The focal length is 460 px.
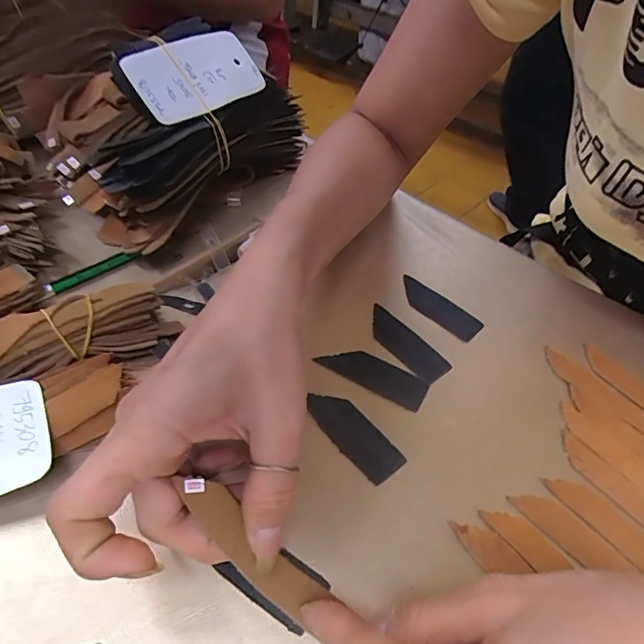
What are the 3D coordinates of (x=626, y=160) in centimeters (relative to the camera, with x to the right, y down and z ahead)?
(15.5, -8.3, 23.3)

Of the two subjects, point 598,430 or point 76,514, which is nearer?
point 76,514

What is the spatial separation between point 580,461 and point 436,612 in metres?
0.132

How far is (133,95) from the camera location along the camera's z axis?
0.339 meters

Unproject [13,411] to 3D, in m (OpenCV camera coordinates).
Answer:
(-0.141, 0.041, 0.210)

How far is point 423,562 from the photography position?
203 millimetres

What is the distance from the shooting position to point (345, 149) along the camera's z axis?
0.313 meters

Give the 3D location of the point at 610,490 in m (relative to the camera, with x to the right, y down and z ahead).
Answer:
(0.145, 0.085, 0.230)

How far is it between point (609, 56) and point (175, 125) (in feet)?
0.846

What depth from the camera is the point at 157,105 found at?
12.22 inches

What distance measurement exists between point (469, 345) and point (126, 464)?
0.214 metres

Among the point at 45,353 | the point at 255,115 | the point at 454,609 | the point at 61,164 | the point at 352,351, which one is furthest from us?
the point at 255,115

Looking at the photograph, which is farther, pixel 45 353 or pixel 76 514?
pixel 45 353

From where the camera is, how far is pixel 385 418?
25.2cm

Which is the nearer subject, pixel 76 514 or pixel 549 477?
pixel 76 514

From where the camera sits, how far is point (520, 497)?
226mm

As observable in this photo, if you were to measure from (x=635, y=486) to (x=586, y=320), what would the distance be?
0.395ft

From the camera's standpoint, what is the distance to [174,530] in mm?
184

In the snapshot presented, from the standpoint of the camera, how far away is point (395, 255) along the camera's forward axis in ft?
1.171

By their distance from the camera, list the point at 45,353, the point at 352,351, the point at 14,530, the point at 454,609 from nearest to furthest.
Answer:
the point at 454,609, the point at 14,530, the point at 45,353, the point at 352,351

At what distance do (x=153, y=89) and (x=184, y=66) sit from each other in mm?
37

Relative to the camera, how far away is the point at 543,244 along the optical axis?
0.427m

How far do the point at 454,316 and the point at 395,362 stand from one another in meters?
0.062
